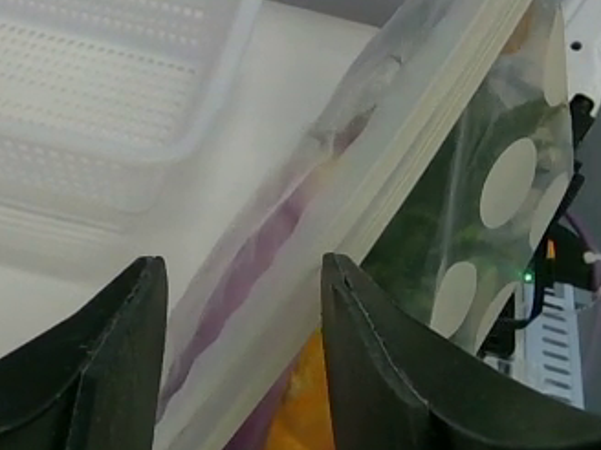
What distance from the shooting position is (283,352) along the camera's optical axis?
15.5 centimetres

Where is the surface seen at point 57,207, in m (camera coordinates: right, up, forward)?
(-0.179, 0.013, 0.513)

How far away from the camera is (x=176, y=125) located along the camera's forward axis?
0.593 meters

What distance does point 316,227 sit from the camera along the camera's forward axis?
6.06 inches

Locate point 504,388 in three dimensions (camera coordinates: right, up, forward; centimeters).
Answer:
(2.3, -1.8, 8.3)

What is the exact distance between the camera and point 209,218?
1.773 ft

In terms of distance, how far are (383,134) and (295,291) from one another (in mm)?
38

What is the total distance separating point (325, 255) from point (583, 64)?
36.2cm

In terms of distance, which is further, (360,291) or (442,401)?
(360,291)

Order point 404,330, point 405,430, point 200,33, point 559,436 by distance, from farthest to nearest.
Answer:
point 200,33
point 404,330
point 405,430
point 559,436

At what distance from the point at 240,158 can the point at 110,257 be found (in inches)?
5.66

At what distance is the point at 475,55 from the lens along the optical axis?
0.156 metres

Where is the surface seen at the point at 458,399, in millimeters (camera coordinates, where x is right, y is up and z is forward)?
(17, -18, 79)

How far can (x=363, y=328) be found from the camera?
104mm

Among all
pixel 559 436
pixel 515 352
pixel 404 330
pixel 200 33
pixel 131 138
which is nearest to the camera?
pixel 559 436

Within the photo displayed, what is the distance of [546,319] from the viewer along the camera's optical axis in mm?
533

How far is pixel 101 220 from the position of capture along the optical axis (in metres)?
0.517

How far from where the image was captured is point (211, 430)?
6.07 inches

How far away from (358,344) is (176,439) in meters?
0.068

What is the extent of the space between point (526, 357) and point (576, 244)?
119 mm

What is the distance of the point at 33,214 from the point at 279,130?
0.218 m

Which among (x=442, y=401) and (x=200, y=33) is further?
(x=200, y=33)

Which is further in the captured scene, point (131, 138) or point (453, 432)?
point (131, 138)
